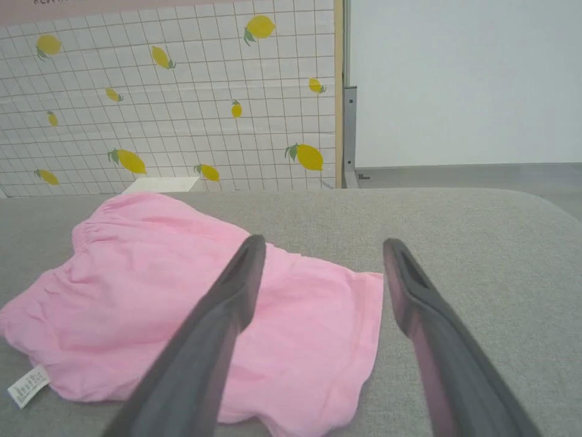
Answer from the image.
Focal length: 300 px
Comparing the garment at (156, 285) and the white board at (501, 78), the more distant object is the white board.
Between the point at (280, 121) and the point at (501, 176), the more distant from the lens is the point at (501, 176).
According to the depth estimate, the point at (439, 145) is 102.3 centimetres from the camera.
